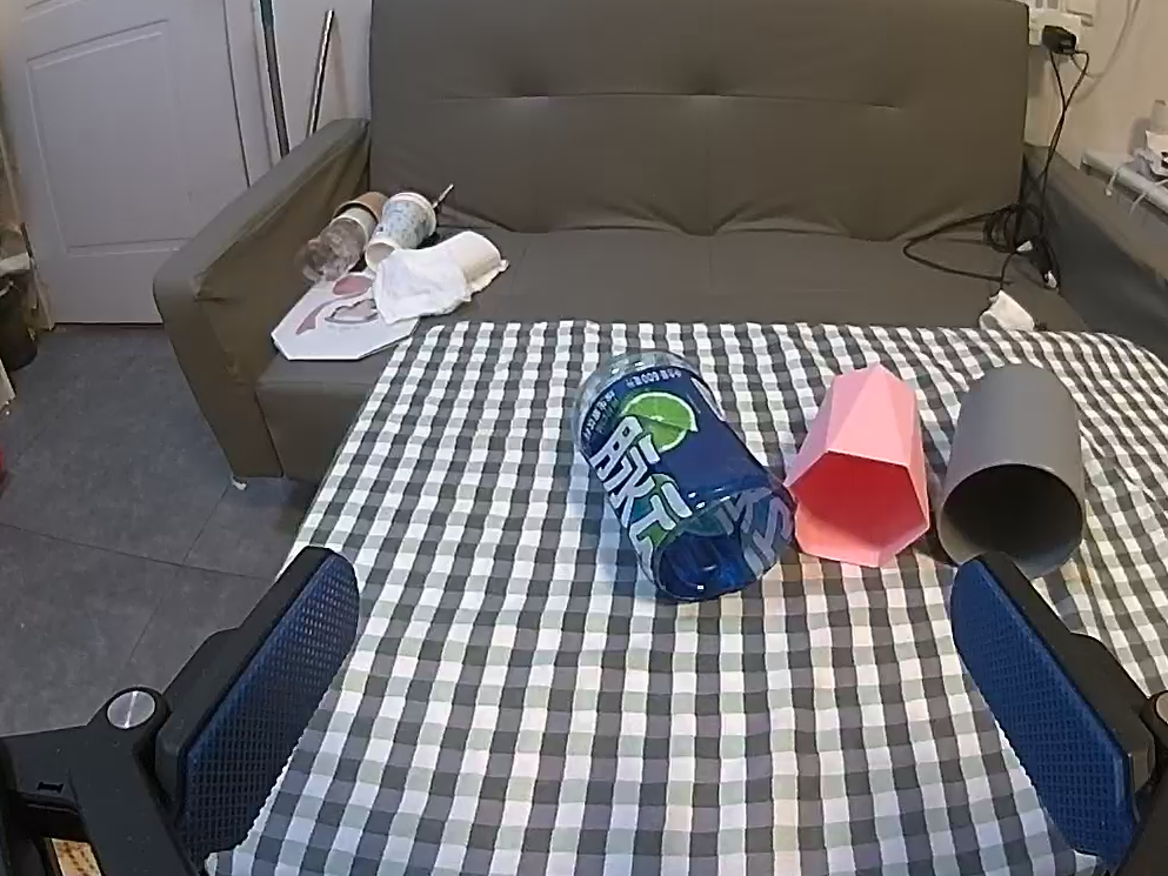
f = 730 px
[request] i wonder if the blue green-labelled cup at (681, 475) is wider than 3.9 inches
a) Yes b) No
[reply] b
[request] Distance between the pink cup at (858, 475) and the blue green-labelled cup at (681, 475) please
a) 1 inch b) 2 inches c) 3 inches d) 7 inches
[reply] c
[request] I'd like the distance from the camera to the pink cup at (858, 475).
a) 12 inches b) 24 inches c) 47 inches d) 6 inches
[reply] a
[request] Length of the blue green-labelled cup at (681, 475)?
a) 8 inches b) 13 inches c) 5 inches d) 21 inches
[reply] c
